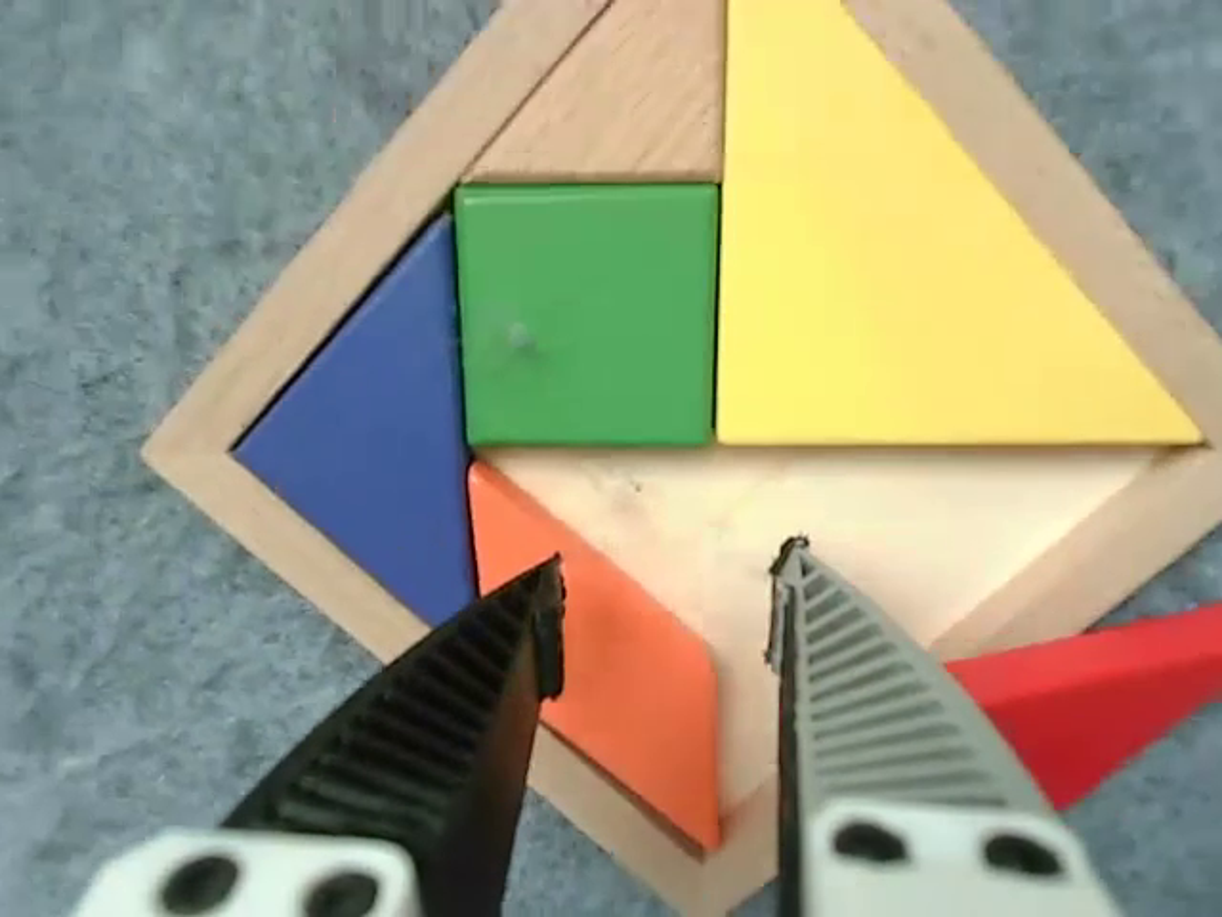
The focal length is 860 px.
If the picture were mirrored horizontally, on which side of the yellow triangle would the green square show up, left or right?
Right
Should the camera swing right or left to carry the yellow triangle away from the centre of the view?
Left
